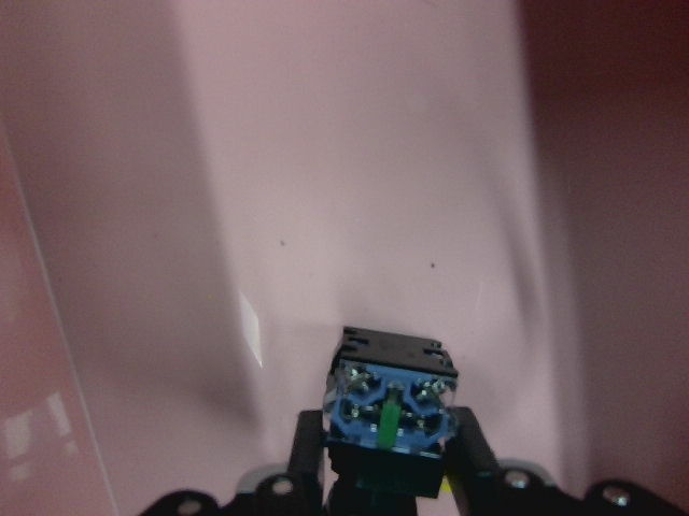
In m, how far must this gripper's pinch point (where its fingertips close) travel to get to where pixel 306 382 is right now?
0.031

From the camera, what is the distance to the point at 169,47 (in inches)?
5.72

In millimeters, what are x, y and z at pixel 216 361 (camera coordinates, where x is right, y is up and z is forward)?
(-42, -33, 163)

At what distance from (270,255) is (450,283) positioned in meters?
0.057

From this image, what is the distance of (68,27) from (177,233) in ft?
0.218

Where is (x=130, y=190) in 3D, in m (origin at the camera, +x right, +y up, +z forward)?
(-0.066, 0.021, 0.153)

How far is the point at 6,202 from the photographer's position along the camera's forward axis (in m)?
0.151

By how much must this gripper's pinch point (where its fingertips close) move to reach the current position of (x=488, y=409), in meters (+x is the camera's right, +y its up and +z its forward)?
(0.035, 0.008, 0.006)

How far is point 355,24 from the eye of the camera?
145 mm

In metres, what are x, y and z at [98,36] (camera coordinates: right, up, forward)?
(-0.072, 0.065, 0.144)

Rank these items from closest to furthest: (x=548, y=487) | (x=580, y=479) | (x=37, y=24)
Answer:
(x=548, y=487)
(x=37, y=24)
(x=580, y=479)

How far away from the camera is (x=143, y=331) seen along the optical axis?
161 mm

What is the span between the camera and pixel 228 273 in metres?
0.158

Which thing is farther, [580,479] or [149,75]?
[580,479]

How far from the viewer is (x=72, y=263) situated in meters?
0.157

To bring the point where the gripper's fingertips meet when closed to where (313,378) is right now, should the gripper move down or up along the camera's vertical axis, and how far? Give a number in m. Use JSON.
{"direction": "up", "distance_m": 0.019}

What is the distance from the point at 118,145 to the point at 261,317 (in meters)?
0.068

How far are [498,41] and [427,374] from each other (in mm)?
98

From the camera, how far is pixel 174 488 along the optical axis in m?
0.171

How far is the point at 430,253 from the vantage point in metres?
0.157

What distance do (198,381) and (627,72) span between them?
0.163 meters

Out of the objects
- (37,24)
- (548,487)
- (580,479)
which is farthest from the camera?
(580,479)

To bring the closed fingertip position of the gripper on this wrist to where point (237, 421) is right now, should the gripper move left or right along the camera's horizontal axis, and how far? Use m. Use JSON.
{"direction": "left", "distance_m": 0.048}

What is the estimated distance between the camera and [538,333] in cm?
16.2

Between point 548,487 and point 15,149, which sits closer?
point 548,487

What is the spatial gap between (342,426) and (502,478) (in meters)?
0.043
